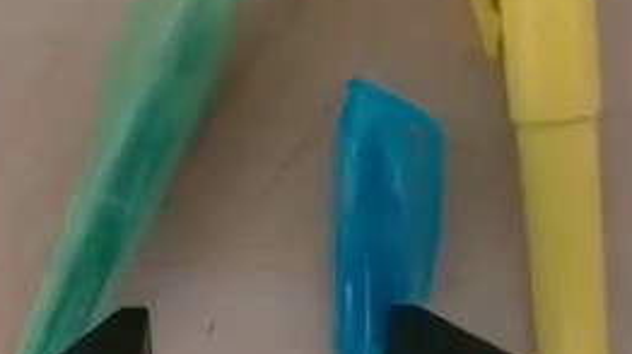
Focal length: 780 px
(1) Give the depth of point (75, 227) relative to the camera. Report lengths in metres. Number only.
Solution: 0.122
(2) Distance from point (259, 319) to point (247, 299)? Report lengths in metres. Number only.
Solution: 0.004
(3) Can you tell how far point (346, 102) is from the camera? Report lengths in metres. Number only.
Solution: 0.117
